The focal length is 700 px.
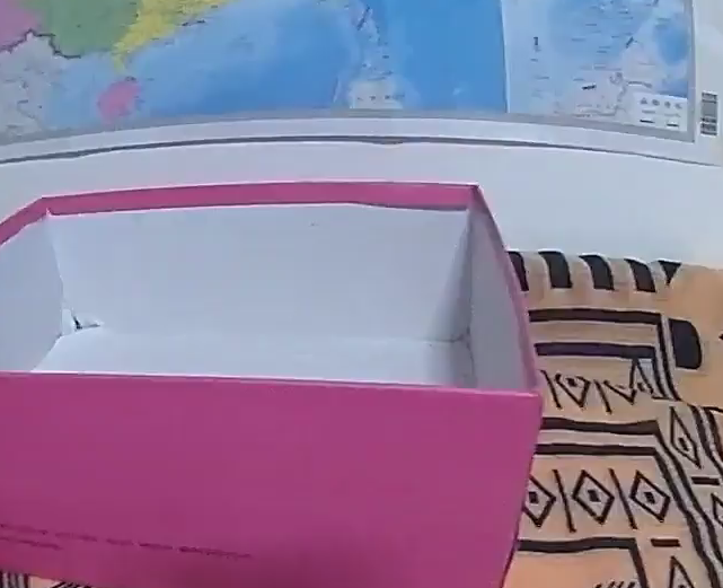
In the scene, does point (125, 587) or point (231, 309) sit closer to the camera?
point (125, 587)

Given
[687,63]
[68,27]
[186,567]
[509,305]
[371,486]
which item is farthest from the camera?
[68,27]

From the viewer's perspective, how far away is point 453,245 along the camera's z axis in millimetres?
428

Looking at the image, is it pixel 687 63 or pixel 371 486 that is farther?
pixel 687 63

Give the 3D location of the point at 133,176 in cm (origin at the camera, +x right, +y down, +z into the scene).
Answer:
(-16.5, -9.2, 49.8)

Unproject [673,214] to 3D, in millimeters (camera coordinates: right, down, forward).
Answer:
(218, -62, 445)

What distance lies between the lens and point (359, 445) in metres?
0.212

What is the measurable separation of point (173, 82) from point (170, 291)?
0.151 meters

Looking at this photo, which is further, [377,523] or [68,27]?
[68,27]

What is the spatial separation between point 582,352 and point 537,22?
0.691 ft

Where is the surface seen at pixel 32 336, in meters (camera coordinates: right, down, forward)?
(-0.215, 0.024, 0.421)

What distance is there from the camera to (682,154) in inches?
16.97

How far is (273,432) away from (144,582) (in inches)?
3.84

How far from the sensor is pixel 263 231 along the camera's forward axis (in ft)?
1.433

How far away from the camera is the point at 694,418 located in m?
0.374

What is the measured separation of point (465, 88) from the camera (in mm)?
444

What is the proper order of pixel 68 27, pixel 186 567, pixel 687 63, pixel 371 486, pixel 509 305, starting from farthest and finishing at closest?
pixel 68 27
pixel 687 63
pixel 509 305
pixel 186 567
pixel 371 486

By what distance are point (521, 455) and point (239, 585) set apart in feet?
0.389

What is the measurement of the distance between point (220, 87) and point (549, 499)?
33.7 centimetres

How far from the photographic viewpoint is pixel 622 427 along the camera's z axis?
374 millimetres

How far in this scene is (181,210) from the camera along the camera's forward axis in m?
0.436

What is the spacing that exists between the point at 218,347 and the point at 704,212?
0.350m

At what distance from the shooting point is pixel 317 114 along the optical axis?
465 mm
